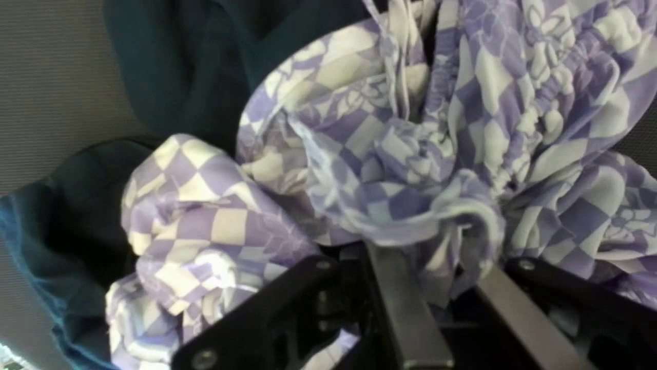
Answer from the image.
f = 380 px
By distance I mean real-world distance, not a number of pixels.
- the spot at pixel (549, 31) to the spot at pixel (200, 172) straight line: 0.136 m
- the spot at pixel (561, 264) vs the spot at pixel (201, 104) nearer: The spot at pixel (561, 264)
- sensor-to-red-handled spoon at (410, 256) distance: Red-handled spoon not visible
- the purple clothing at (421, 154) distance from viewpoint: 0.123 m
